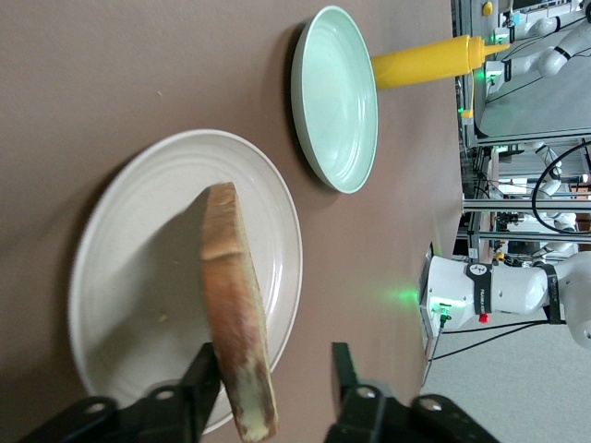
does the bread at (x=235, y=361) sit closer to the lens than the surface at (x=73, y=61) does yep
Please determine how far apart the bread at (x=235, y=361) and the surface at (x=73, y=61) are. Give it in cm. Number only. 17.4
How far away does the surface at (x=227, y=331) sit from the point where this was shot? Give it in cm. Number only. 12.6
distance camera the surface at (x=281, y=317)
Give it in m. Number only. 0.321
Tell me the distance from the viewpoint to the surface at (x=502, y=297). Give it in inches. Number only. 31.9
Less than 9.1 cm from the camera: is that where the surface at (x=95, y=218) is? nope
